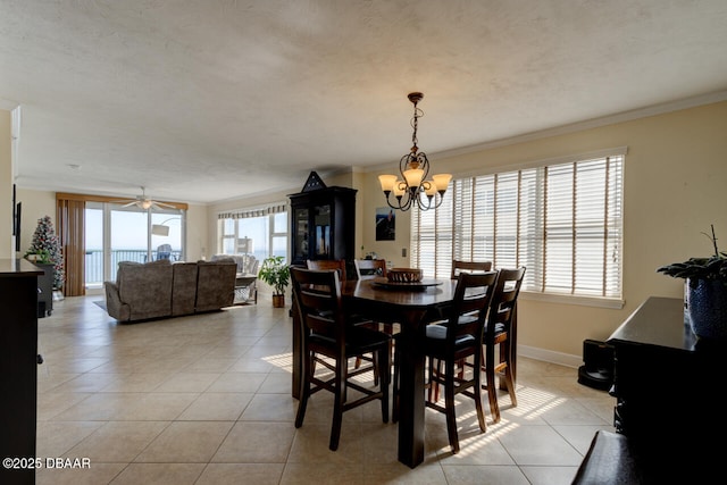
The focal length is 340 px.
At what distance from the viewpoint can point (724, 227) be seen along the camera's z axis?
8.43 feet

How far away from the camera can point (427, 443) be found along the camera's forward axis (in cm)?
200

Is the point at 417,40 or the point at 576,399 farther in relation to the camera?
the point at 576,399

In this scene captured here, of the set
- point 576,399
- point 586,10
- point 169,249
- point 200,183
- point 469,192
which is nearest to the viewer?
point 586,10

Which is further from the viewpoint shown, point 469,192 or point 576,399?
point 469,192

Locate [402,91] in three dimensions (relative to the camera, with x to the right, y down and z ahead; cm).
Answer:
(30, -115, 257)

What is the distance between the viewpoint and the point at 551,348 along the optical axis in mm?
3422

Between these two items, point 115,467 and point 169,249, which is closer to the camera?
point 115,467

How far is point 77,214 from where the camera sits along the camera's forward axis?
24.1ft

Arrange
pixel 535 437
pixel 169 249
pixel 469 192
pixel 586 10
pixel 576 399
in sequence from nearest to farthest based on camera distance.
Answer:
pixel 586 10, pixel 535 437, pixel 576 399, pixel 469 192, pixel 169 249

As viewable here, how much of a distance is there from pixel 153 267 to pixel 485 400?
15.1 feet

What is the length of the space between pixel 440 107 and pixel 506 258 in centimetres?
184

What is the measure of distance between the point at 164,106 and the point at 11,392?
7.61ft

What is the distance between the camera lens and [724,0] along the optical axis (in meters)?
1.61

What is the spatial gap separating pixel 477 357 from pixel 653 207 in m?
2.19

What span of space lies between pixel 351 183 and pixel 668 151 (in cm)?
356

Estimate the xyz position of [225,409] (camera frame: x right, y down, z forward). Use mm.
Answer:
(-962, 1164, 2361)

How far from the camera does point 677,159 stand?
276 centimetres

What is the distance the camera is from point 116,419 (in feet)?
7.25

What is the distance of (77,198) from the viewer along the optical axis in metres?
7.32

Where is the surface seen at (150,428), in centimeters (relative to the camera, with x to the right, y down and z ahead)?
(-132, 116, 211)

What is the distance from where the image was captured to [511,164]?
3.68 meters

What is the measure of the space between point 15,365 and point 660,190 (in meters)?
4.32
